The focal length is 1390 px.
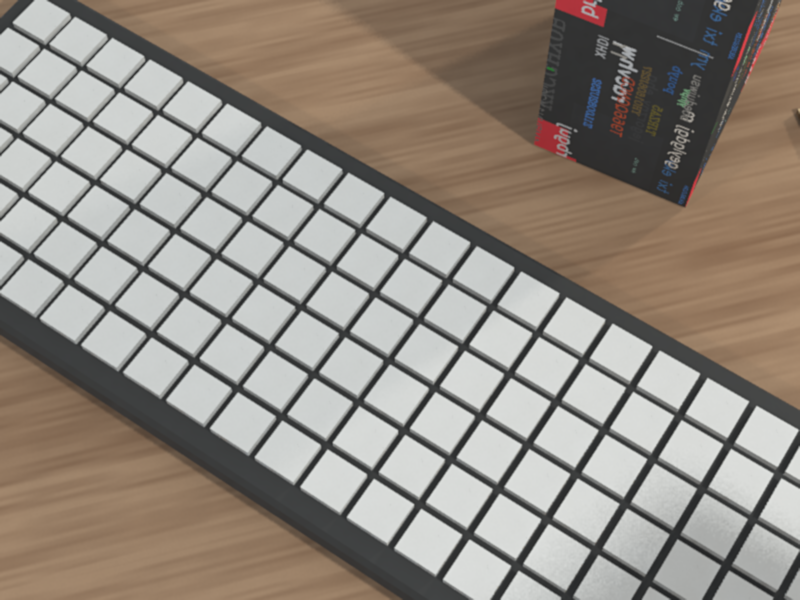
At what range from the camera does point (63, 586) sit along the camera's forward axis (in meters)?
0.469

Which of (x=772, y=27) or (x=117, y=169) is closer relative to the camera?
(x=117, y=169)

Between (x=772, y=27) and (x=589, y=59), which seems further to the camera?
(x=772, y=27)

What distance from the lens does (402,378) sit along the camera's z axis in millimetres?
483

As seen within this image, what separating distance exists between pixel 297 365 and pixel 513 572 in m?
0.105

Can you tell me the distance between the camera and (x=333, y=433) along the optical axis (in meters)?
0.476

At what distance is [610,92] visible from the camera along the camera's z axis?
49.8 centimetres

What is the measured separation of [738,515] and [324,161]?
0.198 m

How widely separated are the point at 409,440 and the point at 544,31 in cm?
19.9

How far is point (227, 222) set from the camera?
511 millimetres

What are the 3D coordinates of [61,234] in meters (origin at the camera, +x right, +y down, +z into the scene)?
(-0.124, -0.024, 0.509)

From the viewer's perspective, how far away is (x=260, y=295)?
0.497 metres

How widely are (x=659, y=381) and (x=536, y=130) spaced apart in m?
0.117

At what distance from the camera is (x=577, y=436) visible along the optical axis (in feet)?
1.551

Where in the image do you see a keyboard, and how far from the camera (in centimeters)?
[366, 346], 49.1 centimeters

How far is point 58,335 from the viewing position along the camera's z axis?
49.4 cm

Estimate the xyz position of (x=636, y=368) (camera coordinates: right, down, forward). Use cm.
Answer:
(8.3, 2.4, 48.4)
